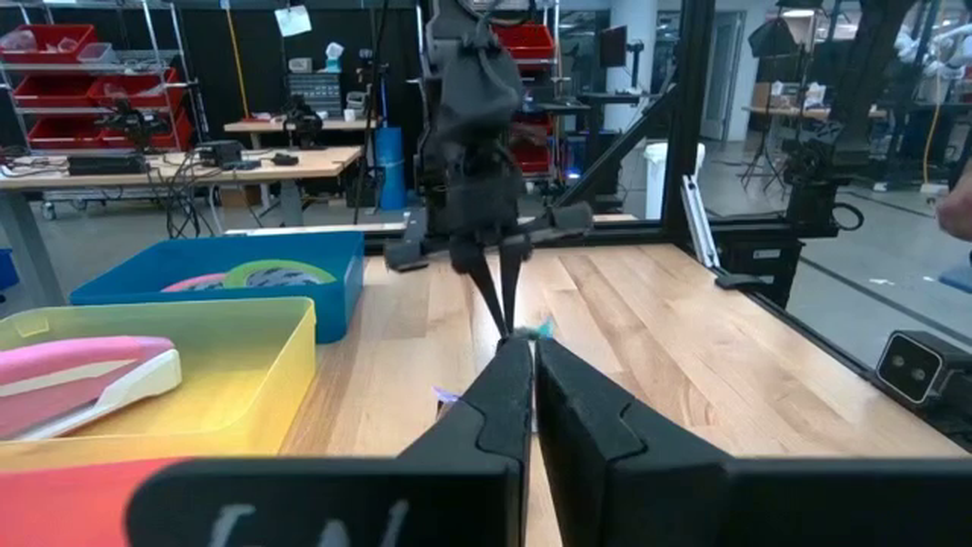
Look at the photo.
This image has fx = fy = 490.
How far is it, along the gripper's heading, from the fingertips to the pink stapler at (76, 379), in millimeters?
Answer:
~215 mm
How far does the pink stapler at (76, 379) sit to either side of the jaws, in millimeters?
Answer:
317 mm to the left
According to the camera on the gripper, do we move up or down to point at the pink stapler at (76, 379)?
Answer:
down
